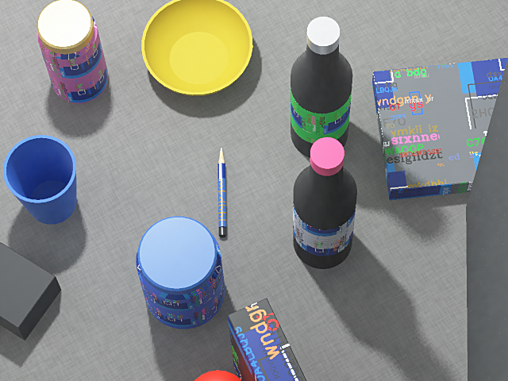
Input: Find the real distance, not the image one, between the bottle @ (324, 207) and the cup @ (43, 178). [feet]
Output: 1
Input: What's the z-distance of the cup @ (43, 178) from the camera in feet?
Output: 5
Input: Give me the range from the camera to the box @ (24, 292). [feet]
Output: 5
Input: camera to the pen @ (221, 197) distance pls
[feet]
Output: 5
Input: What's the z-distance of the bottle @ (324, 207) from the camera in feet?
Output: 5
